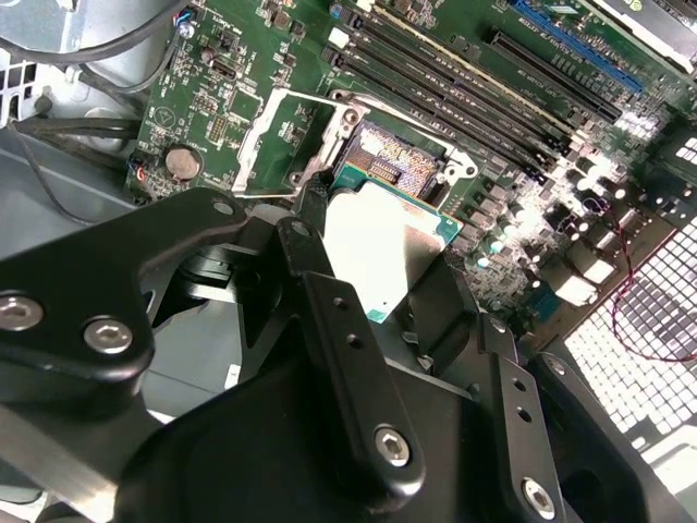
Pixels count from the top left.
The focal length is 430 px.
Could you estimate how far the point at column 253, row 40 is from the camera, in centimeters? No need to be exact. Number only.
23

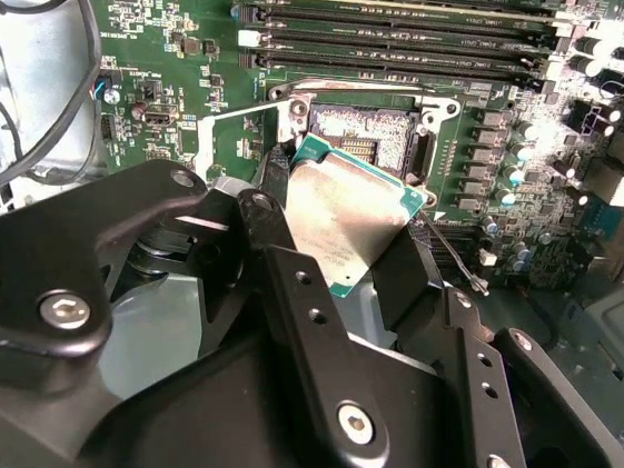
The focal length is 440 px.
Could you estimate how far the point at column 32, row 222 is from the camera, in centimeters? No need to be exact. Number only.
8

